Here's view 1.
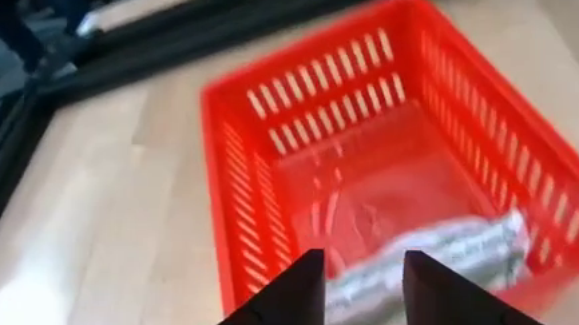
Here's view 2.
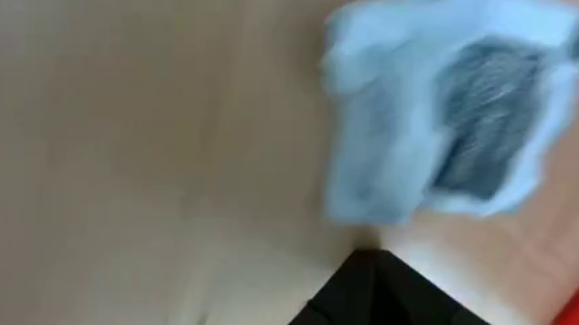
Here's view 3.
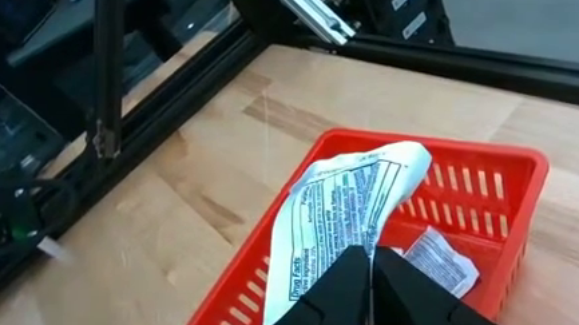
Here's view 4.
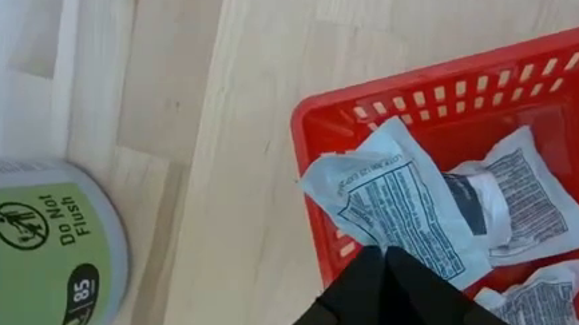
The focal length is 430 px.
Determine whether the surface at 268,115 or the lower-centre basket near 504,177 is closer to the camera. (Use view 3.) The lower-centre basket near 504,177.
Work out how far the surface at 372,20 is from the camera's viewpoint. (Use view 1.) 20.6 centimetres.
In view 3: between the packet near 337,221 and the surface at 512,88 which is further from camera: The surface at 512,88.
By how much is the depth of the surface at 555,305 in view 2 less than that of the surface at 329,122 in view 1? 10.1 centimetres.
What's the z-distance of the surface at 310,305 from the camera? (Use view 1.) 7.4 centimetres.
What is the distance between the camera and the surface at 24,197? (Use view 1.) 33.7 centimetres.
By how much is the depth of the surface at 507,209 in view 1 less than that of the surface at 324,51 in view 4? 3.9 centimetres.
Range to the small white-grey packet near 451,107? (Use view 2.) 7.8 centimetres.
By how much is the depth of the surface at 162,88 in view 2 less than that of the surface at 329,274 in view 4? 7.7 centimetres.
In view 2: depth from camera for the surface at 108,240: 8.0 centimetres.
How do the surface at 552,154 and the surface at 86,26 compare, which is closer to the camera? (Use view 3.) The surface at 552,154.
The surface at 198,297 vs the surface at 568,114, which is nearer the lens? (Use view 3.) The surface at 568,114.
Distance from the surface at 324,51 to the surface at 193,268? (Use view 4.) 12.8 centimetres.
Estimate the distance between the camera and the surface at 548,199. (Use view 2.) 10.4 centimetres.
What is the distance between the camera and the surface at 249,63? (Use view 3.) 47.9 centimetres.
